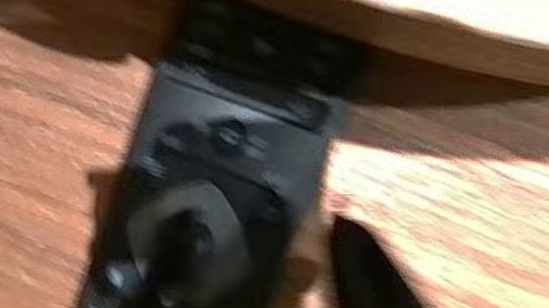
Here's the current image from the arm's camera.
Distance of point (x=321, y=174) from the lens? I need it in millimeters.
around 156 millimeters
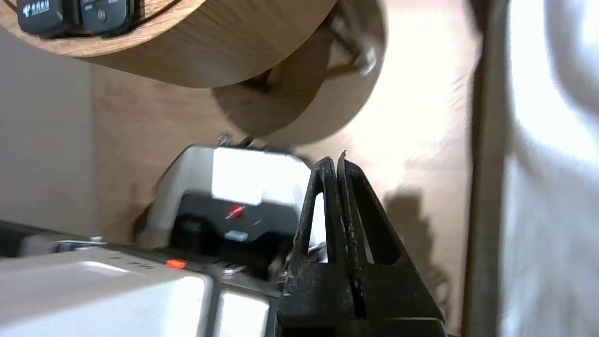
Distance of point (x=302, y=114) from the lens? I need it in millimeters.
around 959 millimeters
